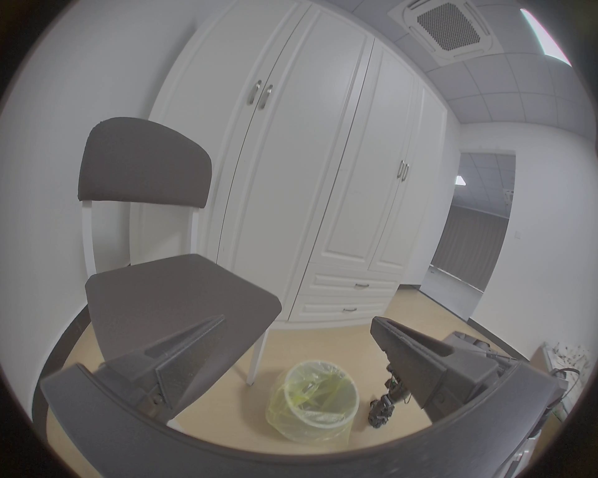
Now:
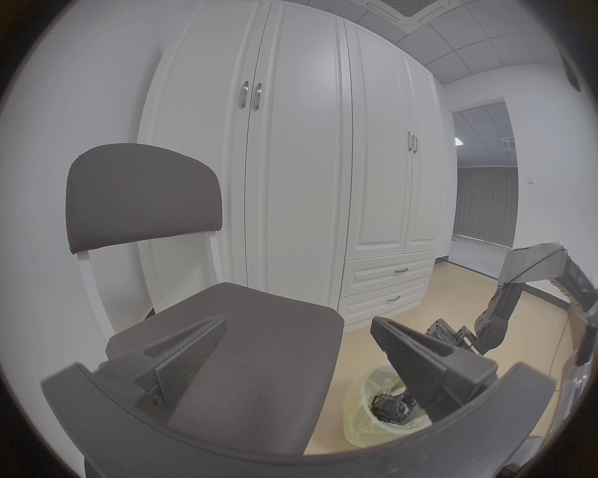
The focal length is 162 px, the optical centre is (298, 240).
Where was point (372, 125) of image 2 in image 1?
[366, 147]
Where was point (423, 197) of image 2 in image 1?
[400, 224]
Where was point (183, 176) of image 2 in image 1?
[182, 157]
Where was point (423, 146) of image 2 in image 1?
[413, 177]
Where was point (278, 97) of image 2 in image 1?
[284, 102]
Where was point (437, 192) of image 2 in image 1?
[416, 223]
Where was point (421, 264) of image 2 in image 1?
[384, 285]
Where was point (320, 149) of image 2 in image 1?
[309, 158]
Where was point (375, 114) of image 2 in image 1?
[373, 138]
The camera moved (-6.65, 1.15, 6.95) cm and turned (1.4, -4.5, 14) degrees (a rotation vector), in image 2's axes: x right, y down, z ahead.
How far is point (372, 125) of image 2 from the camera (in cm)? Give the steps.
Match in image 1: (366, 147)
Lens distortion: too large to triangulate
Estimated depth ≈ 58.0 cm
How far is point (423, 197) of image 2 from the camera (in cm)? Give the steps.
Match in image 1: (400, 224)
Lens distortion: too large to triangulate
Estimated depth ≈ 76.4 cm
